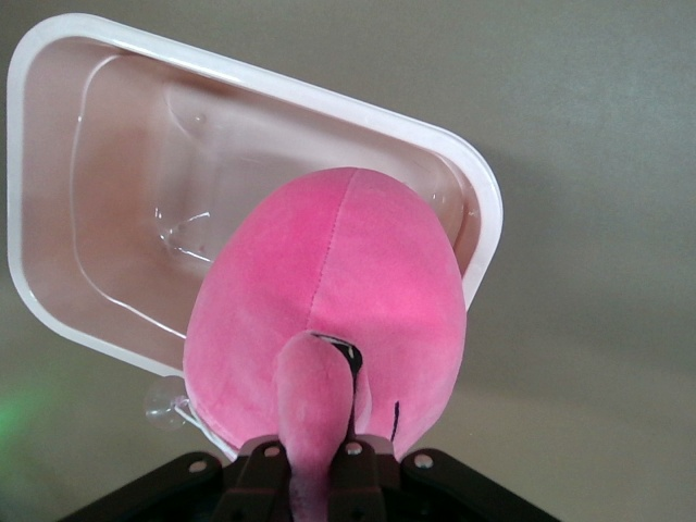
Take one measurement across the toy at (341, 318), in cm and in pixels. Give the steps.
Physical size ≈ 13.4 cm
Edge pixels: (219, 435), (440, 226)
Size in the image = √((440 - 219)² + (435 - 226)²) = 304 px
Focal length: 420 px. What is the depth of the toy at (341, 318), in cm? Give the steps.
Distance from the camera = focal length × physical size / size in the image = 420 × 13.4 / 304 = 18.5 cm
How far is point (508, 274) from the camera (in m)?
0.401
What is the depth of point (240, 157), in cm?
40.5
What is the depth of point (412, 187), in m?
0.392
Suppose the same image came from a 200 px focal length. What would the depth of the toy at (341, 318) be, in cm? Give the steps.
Distance from the camera = focal length × physical size / size in the image = 200 × 13.4 / 304 = 8.8 cm
